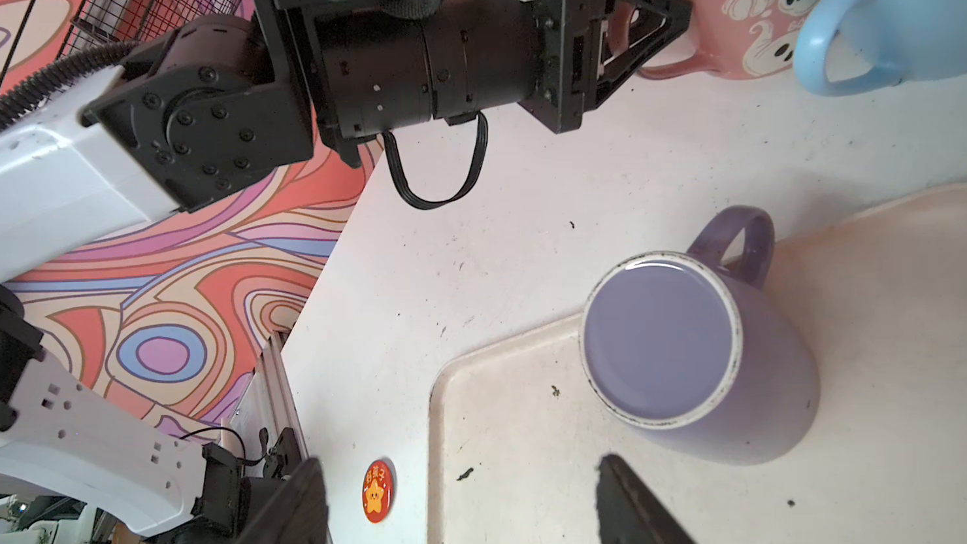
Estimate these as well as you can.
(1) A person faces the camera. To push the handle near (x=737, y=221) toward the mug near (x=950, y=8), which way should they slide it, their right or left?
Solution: left
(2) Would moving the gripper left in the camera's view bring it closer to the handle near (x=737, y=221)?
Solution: no
